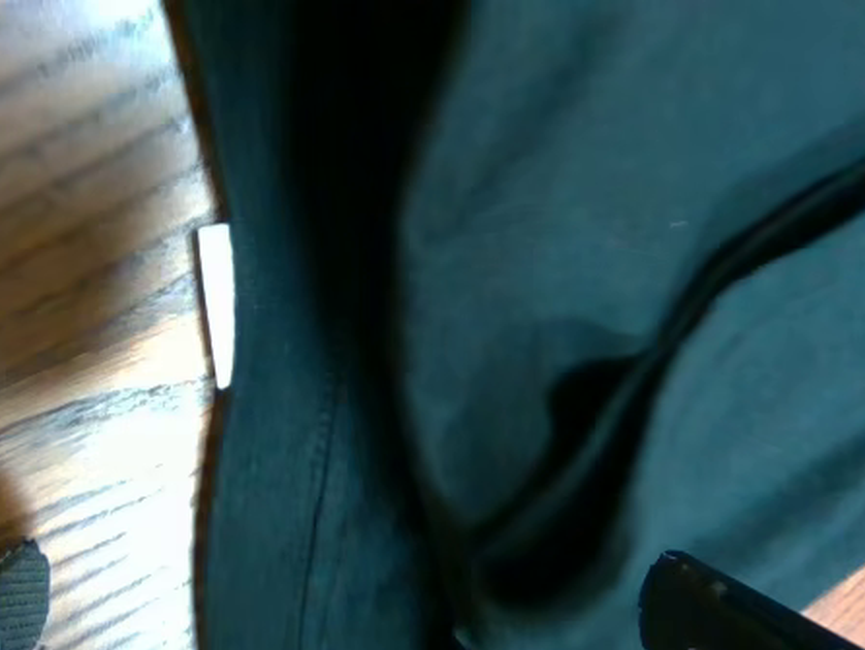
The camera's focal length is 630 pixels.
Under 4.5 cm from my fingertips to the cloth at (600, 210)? no
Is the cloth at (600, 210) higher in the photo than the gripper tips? yes
